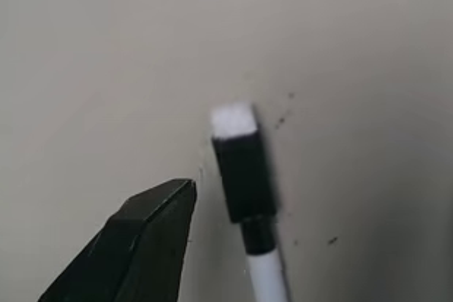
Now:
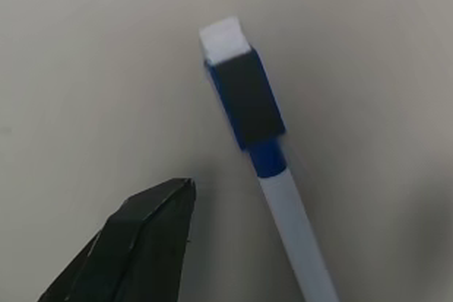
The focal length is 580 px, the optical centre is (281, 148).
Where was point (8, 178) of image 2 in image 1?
[376, 157]
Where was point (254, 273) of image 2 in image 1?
out of view
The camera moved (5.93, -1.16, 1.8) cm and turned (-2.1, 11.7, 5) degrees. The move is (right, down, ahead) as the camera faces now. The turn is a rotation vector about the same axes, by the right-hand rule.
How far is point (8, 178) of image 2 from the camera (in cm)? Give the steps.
Match in image 1: (376, 157)
Lens distortion: small
Without the rotation = (376, 157) rotated by (2.1, -11.7, -5) degrees = (256, 133)
Shift in x = 256 − 8 = 248 px
Pixels from centre = 256 − 281 = -25 px
Depth = (focal length × move right − pixels from centre × move ahead) / shift = (580 × 5.93 − (-25) × 1.8) / 248 = (3439.4 − (-45)) / 248 = 3484.4 / 248 = 14.1 cm
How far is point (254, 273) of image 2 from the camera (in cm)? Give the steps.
Match in image 1: out of view, so can't triangulate
Depth ≈ 16.4 cm
